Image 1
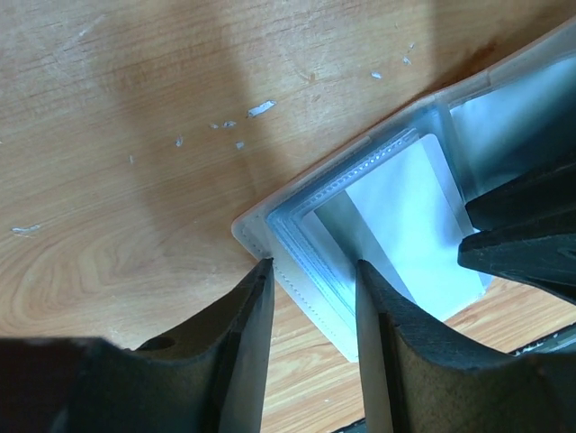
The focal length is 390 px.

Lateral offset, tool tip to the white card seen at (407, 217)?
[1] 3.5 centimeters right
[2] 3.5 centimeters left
[1]

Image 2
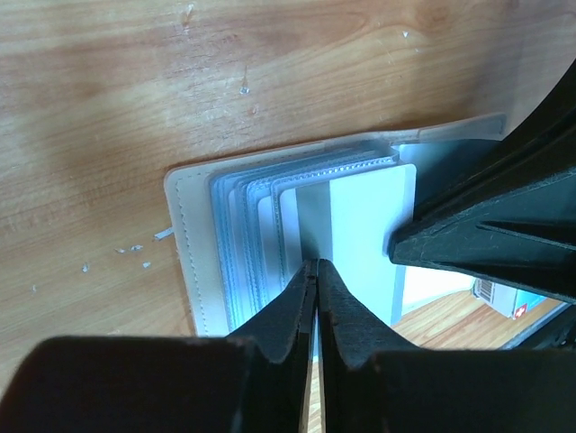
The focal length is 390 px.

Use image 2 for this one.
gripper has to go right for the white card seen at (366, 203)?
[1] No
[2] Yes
[2]

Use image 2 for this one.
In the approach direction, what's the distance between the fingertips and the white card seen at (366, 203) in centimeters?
1.9 centimeters.

